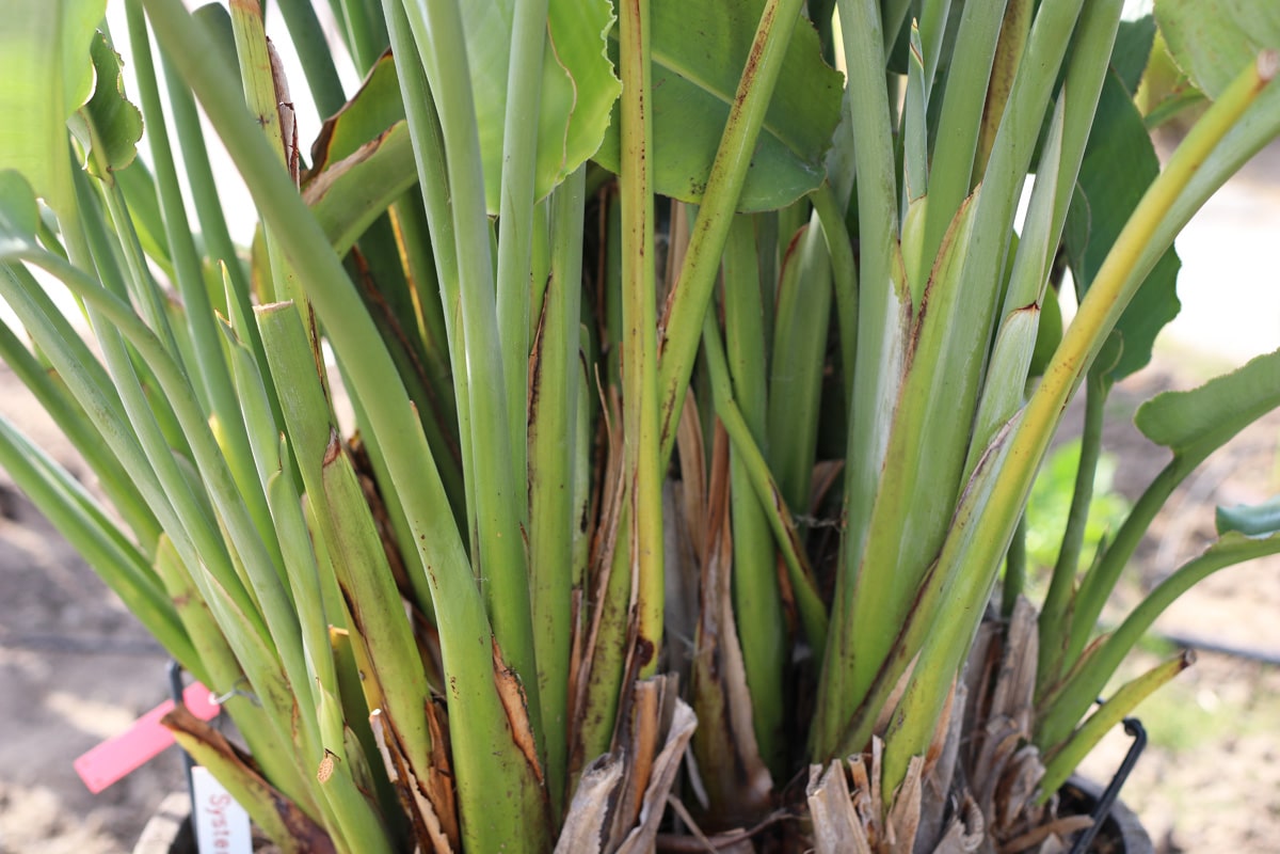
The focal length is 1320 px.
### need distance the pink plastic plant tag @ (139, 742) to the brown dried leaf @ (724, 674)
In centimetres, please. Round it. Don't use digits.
twenty-nine centimetres

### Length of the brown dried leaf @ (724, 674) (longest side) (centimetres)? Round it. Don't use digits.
eighteen centimetres

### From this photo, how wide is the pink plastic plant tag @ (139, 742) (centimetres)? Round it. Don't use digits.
two centimetres

